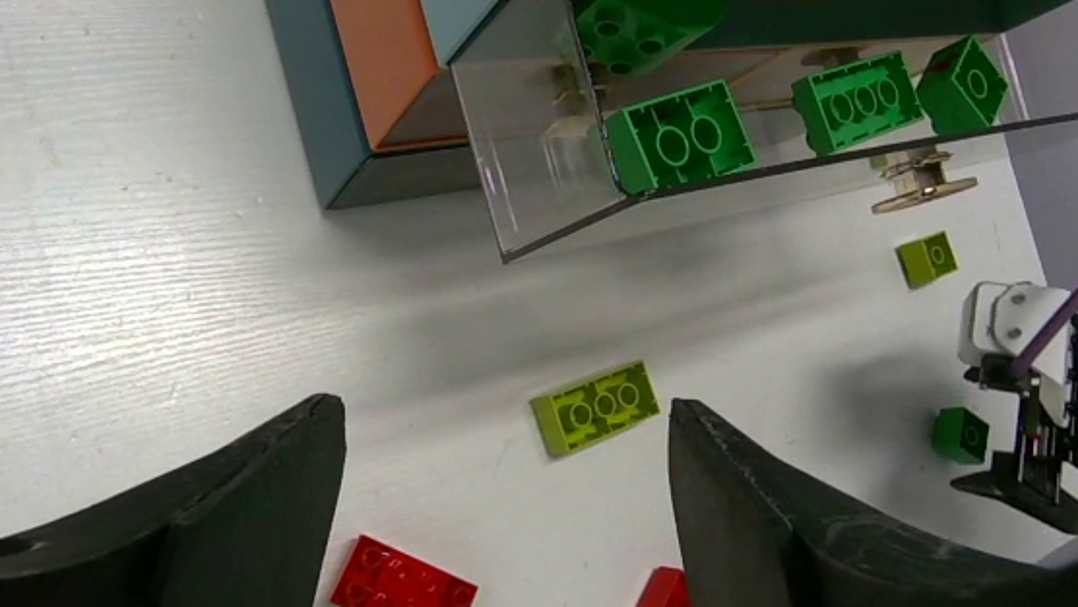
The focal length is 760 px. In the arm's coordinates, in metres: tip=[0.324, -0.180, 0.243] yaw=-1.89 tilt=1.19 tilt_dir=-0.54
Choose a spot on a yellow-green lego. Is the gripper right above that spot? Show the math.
Yellow-green lego: at (596, 408)
Where the gripper would land: (275, 473)
Gap right in the picture ≈ 0.157 m
Gap up in the picture ≈ 0.038 m
Picture right, in the arm's axes = (cos(yaw), sin(yaw)) = (cos(-1.89), sin(-1.89)) = (-0.314, -0.949)
Picture up, in the arm's axes = (-sin(yaw), cos(yaw)) = (0.949, -0.314)
Move = gap right × picture right + gap up × picture up = 0.157 × (-0.314, -0.949) + 0.038 × (0.949, -0.314) = (-0.013, -0.161) m
Target = tip + move = (0.324, -0.180) + (-0.013, -0.161) = (0.311, -0.341) m
Distance to move = √((-0.013)² + (-0.161)²) = 0.162 m
Lined up (within 0.02 m)? 0.162 ≥ 0.02, so no
